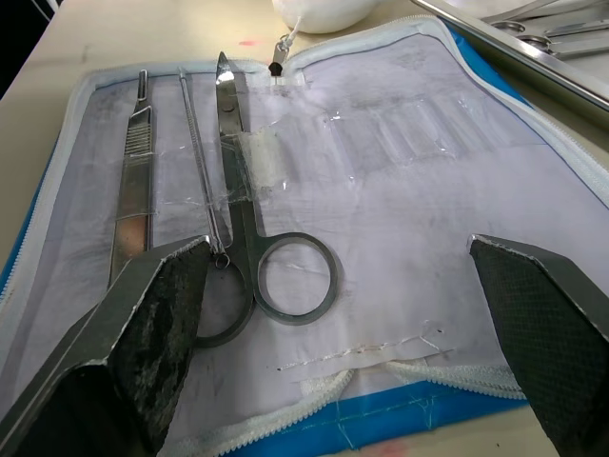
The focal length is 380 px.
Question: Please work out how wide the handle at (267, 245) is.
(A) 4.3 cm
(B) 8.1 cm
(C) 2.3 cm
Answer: (C)

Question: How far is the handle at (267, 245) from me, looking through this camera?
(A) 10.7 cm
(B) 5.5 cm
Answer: (A)

